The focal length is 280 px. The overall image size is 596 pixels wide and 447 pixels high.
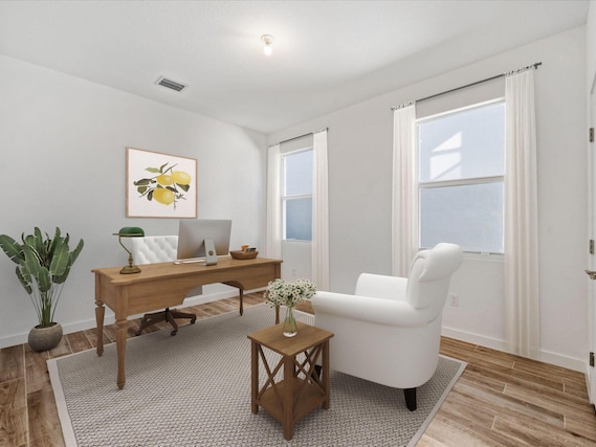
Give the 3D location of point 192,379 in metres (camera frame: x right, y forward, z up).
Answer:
(-0.80, 2.14, -1.18)

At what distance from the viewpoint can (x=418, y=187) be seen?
3.24m

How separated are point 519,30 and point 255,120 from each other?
3.33 meters

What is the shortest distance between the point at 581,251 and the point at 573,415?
4.11ft

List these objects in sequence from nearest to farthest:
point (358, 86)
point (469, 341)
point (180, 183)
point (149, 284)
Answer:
point (149, 284), point (469, 341), point (358, 86), point (180, 183)

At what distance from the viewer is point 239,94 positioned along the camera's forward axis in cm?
356

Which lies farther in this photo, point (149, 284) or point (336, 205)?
point (336, 205)

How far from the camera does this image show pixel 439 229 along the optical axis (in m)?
3.10

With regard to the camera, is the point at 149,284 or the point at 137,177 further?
the point at 137,177

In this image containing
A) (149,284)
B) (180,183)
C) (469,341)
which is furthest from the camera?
(180,183)

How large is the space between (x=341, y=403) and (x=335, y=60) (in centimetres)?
296

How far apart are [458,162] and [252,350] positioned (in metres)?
2.74

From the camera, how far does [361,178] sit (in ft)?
12.3

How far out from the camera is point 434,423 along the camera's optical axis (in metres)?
1.67

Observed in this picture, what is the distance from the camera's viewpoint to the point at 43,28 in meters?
2.35

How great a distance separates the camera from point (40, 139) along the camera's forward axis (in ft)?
9.55

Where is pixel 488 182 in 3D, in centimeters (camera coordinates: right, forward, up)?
(188, 276, 40)

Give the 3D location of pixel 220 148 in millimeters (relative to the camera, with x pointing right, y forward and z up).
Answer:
(-1226, 4472, 1200)

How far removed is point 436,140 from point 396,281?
177cm

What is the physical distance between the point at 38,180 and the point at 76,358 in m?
1.83

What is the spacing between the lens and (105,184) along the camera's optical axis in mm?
3331

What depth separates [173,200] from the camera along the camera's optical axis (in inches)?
153
